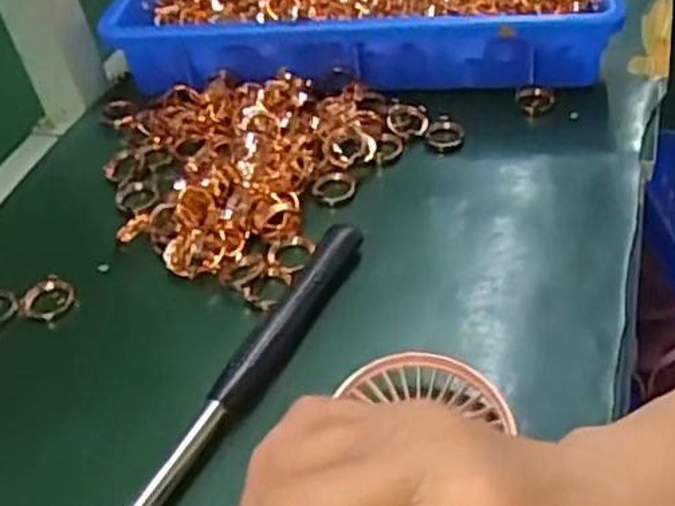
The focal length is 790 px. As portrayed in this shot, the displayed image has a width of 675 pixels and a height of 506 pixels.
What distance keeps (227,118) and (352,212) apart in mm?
116

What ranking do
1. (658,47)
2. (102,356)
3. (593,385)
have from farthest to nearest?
1. (658,47)
2. (102,356)
3. (593,385)

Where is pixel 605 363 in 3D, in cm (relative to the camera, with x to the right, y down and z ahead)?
(13.6, 5.6, 39.4)

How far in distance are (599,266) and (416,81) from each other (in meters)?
0.204

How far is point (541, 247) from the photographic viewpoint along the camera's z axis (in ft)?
1.487

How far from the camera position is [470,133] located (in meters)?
0.530

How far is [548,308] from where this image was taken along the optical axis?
425 mm

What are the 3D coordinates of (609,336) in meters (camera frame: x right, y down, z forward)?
(0.141, 0.043, 0.402)

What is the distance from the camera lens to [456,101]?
55.6 cm

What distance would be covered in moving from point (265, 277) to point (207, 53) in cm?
18.8

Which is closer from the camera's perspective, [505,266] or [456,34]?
[505,266]

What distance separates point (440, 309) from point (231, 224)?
0.133 m

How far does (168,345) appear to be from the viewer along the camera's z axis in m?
0.445

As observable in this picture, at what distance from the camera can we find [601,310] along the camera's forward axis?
16.35 inches

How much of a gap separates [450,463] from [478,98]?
1.327 feet

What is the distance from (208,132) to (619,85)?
29.6cm

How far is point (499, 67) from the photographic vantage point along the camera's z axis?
1.798 feet

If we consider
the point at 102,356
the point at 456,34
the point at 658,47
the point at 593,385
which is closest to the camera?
the point at 593,385

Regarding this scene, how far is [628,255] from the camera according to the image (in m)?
0.431

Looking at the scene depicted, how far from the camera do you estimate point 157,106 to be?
0.574 metres

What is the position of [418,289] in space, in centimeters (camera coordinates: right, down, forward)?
(4.5, 2.0, 44.4)

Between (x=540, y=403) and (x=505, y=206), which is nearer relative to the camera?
(x=540, y=403)

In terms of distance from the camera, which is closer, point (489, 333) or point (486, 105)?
point (489, 333)
